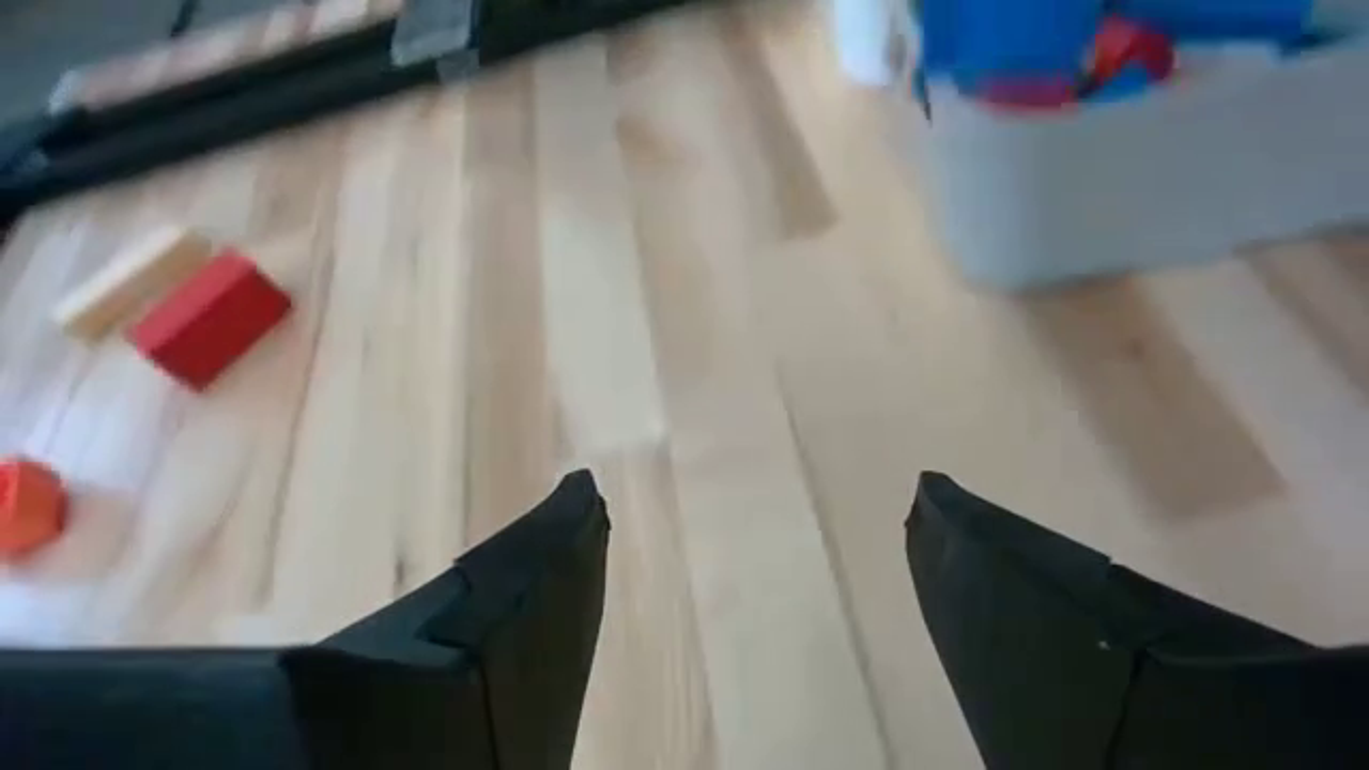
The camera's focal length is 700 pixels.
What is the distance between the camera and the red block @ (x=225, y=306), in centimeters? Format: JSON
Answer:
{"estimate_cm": 31.3}
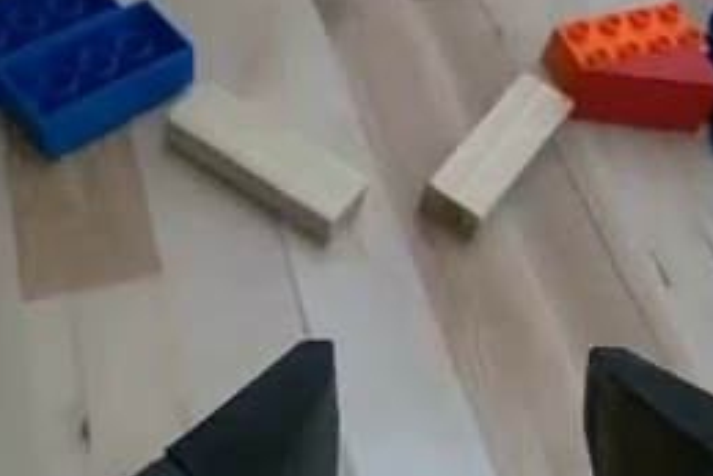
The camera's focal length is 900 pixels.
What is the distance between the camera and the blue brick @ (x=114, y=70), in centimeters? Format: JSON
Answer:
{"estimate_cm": 32.9}
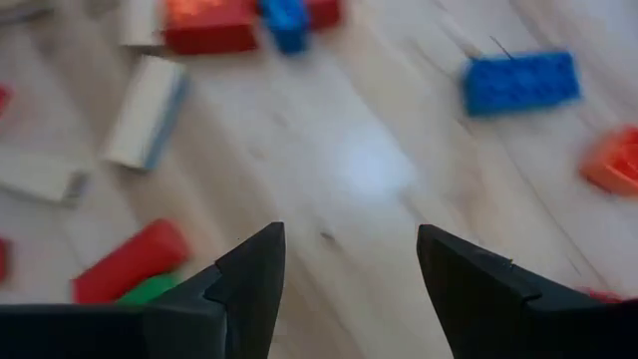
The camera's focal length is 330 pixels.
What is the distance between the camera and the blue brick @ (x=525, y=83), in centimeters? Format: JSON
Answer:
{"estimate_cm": 19.8}
